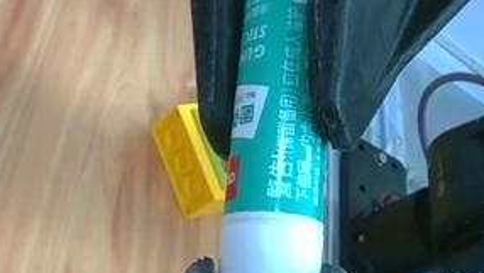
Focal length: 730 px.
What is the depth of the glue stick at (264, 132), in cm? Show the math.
Actual span ≈ 1.6 cm
Edge pixels: (233, 130), (319, 136)
Apparent span = √((319 − 233)² + (136 − 130)²) = 86 px
Distance from the camera = focal length × actual span / apparent span = 730 × 1.6 / 86 = 13.6 cm
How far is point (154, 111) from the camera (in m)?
0.47
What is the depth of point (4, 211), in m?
0.38
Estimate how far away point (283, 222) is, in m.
0.13
